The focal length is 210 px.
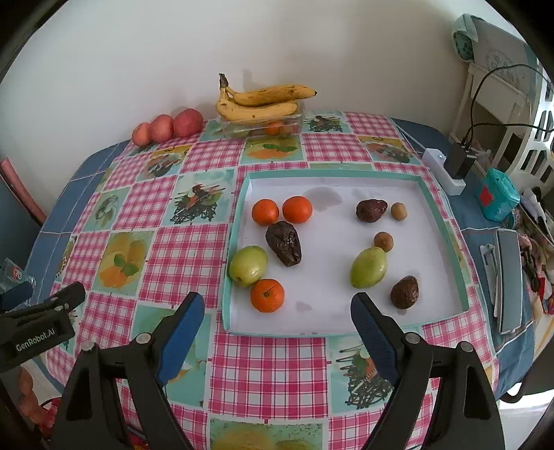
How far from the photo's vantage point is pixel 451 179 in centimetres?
29.1

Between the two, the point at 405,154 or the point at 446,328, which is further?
the point at 405,154

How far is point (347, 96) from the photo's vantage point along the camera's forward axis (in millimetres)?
445

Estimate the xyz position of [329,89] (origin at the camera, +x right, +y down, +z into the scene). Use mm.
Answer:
(138, -381, 437)

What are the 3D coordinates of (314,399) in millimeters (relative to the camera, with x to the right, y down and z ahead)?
(39, 161, 165)

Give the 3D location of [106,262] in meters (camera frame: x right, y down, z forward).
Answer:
(-0.288, 0.042, 0.276)

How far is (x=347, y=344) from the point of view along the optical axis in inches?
7.77

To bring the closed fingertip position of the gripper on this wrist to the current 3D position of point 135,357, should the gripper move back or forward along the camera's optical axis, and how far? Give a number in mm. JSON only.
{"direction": "back", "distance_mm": 73}

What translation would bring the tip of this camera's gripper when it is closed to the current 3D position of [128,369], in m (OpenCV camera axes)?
(-0.052, 0.009, -0.080)

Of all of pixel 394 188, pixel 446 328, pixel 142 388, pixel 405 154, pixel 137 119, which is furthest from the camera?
pixel 137 119

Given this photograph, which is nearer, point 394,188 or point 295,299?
point 295,299

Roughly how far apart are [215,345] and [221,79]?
1.583 ft

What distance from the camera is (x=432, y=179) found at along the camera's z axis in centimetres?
31.3

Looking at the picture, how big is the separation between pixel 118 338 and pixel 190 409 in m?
0.14

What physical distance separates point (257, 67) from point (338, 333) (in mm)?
569

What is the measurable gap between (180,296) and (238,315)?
0.265 ft

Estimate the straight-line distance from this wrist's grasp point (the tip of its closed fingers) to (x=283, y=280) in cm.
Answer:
11.4

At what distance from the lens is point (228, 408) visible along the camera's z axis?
6.36 inches

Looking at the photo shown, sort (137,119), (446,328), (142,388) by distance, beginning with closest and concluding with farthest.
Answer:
(142,388) → (446,328) → (137,119)

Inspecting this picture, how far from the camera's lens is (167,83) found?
1.357 feet

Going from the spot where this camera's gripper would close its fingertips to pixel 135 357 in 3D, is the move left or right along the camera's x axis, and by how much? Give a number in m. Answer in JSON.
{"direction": "left", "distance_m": 0.052}

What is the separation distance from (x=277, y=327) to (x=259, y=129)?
1.231ft

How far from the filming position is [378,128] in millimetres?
428

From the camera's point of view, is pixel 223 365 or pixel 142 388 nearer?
pixel 142 388

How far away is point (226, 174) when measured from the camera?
35.5 centimetres

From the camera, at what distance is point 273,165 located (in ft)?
1.15

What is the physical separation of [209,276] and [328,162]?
0.871ft
